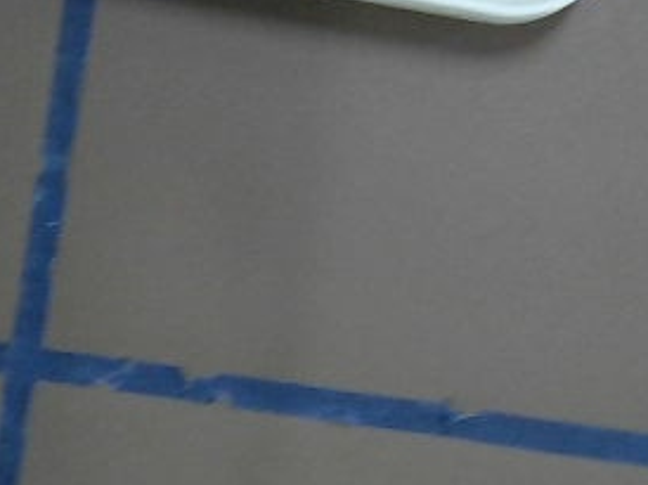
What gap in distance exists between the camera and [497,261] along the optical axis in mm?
337

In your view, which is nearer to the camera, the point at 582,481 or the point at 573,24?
the point at 582,481

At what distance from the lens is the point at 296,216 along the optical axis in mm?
334

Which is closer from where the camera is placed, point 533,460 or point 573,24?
point 533,460

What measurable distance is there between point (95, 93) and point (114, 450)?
10.9 centimetres

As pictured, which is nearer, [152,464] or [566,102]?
[152,464]

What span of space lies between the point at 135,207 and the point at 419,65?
9.7 cm

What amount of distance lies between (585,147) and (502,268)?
4.5 centimetres

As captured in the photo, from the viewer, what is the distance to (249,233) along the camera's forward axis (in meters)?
0.33

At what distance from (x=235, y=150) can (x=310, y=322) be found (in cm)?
5.8

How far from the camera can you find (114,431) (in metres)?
0.32

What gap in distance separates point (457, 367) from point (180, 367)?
0.272 feet

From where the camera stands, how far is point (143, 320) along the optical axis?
0.33 meters

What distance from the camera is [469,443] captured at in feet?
1.07

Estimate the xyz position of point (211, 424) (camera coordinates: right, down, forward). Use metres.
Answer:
(-0.033, 0.054, 0.322)

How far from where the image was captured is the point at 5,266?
1.061 ft

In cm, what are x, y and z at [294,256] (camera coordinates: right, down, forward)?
(-0.9, 0.4, 33.2)

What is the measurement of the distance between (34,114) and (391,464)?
0.15 meters

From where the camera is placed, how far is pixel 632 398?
334 mm

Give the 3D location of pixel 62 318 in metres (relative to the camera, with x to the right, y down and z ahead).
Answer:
(-0.078, 0.023, 0.323)

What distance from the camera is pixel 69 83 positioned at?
0.33 meters
